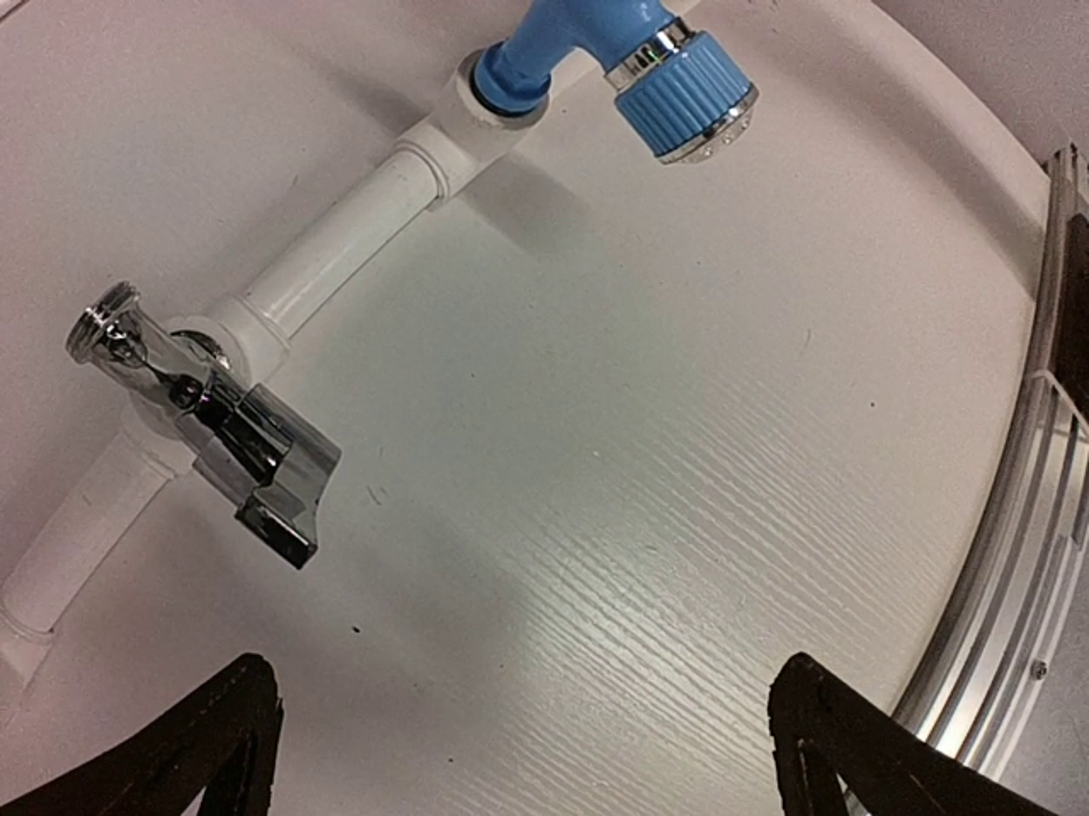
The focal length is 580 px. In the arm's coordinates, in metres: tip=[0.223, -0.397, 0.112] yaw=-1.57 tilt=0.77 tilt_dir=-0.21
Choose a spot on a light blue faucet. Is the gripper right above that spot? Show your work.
Light blue faucet: at (686, 97)
Spot straight below the gripper: (472, 631)
Error right in the picture ≈ 0.043 m
Error up in the picture ≈ 0.144 m
Picture right, in the arm's axes = (cos(yaw), sin(yaw)) = (cos(-1.57), sin(-1.57)) = (0.001, -1.000)
Picture up, in the arm's axes = (-sin(yaw), cos(yaw)) = (1.000, 0.001)
Move = error right × picture right + error up × picture up = 0.043 × (0.001, -1.000) + 0.144 × (1.000, 0.001) = (0.144, -0.043) m
Goal = tip + move = (0.223, -0.397) + (0.144, -0.043) = (0.367, -0.440) m
Length of the move = √(0.144² + (-0.043)²) = 0.150 m
Lined up (within 0.02 m)? 0.150 ≥ 0.02, so no
